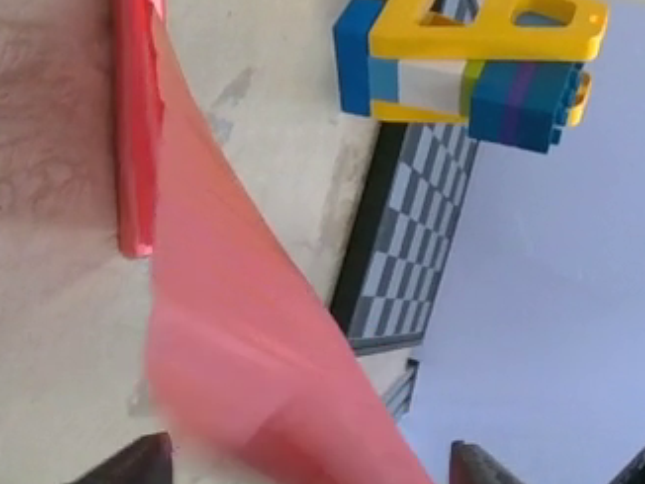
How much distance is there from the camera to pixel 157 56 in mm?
279

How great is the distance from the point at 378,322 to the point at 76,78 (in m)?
0.43

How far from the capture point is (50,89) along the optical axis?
260 mm

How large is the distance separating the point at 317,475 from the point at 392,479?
0.02 m

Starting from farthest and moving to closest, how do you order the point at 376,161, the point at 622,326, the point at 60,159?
the point at 622,326 → the point at 376,161 → the point at 60,159

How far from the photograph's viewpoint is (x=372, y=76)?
0.48m

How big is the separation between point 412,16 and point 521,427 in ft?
2.04

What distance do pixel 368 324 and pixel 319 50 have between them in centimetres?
25.8

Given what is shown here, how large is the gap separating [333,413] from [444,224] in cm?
64.5

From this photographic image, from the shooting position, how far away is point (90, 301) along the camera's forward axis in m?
0.31

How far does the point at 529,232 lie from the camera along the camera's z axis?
888 mm

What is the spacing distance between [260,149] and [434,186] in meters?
0.33

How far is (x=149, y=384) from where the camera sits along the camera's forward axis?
0.36 metres

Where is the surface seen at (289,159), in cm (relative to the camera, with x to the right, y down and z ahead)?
(-1.8, -4.7, 45.2)

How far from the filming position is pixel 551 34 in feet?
1.43

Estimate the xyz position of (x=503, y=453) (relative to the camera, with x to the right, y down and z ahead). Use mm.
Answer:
(229, 267, 945)

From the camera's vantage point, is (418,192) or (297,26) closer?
(297,26)

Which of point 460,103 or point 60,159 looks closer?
point 60,159

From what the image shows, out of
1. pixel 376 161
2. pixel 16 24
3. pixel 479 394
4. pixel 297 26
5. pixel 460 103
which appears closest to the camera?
pixel 16 24

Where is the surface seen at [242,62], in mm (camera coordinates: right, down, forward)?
(-37, -83, 374)

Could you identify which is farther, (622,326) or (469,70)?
(622,326)

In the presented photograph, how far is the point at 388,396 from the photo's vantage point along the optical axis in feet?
2.90

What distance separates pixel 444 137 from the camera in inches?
27.58
